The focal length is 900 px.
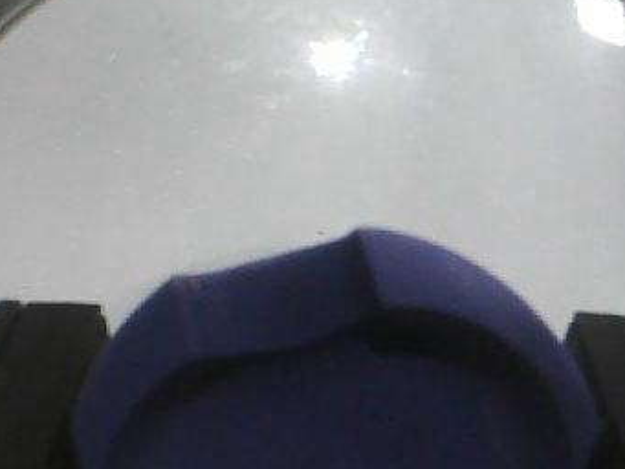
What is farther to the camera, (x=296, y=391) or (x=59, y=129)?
(x=59, y=129)

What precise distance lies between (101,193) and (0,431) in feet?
0.563

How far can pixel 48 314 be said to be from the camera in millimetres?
105

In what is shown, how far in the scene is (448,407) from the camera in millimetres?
91

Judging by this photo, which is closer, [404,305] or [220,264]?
[404,305]

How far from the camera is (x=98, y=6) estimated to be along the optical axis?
24.4 centimetres

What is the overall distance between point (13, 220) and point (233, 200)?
0.198 ft

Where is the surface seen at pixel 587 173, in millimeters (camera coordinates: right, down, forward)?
(79, -18, 255)

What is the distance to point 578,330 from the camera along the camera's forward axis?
0.107 m

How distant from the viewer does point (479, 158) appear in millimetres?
255

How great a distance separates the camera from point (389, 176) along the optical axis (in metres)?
0.255

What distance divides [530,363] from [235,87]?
0.177 meters

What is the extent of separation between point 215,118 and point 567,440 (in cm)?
18.0

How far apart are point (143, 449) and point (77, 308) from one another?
0.078ft

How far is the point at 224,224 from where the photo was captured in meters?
0.257

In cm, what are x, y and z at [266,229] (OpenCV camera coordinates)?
(-1.3, -0.1, 25.7)

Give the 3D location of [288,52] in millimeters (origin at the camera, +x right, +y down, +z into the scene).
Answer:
(-7, -51, 251)

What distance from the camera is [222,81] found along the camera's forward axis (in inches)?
9.87

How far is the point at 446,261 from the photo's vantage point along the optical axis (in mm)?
92

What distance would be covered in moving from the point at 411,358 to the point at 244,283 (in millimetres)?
18

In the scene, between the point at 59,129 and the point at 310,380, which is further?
the point at 59,129
